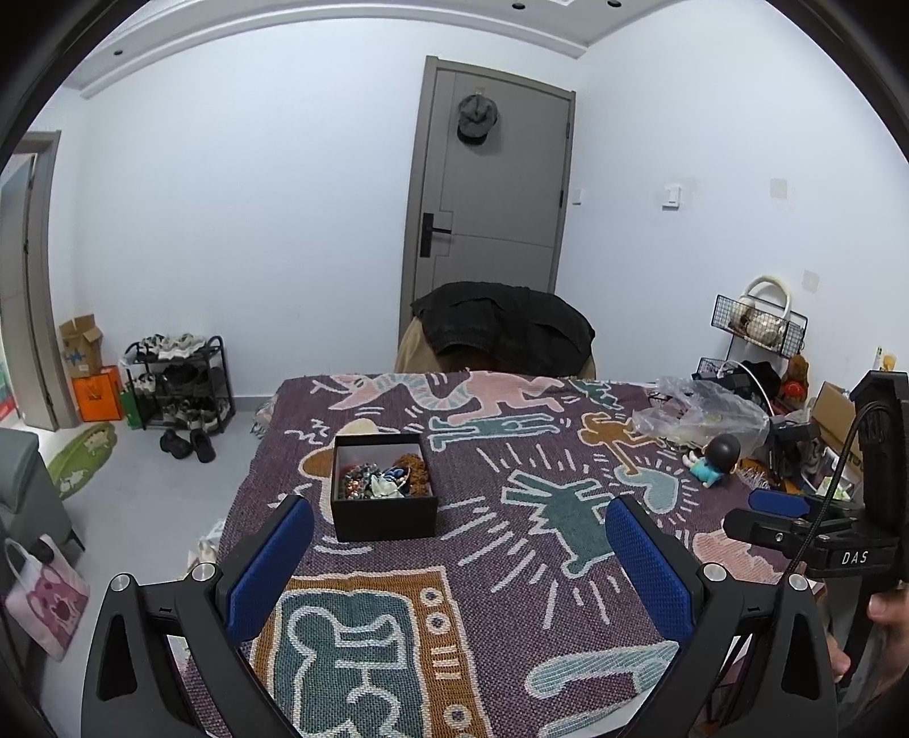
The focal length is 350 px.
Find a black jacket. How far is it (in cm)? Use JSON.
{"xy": [502, 326], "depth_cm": 88.3}
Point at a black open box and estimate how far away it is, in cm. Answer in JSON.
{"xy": [384, 511], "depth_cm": 31.7}
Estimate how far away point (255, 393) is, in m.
1.819
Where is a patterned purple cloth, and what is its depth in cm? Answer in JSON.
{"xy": [495, 545], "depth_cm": 34.5}
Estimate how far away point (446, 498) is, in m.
0.408
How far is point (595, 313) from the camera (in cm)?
159.4
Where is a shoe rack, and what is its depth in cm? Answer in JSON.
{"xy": [182, 386], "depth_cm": 144.5}
